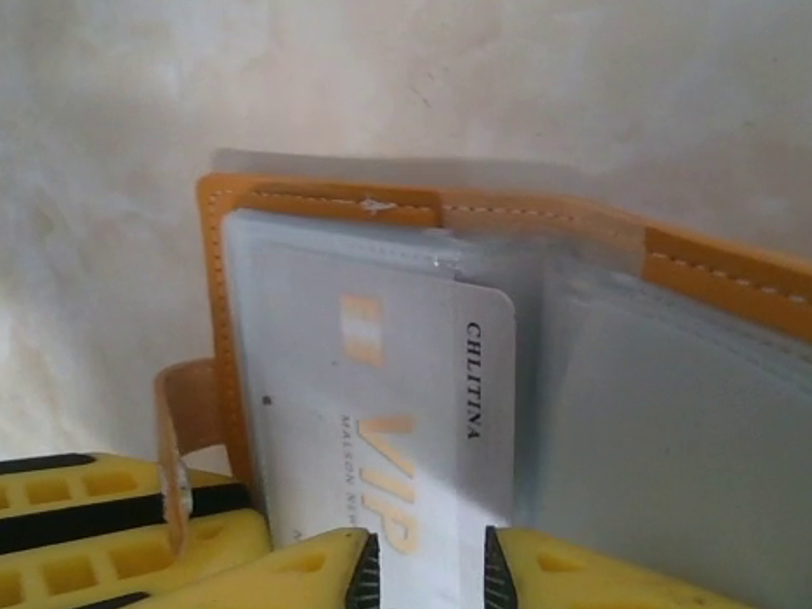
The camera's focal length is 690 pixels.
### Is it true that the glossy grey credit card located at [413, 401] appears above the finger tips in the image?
Yes

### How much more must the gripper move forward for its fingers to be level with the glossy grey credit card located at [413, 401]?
Around 2.0 cm

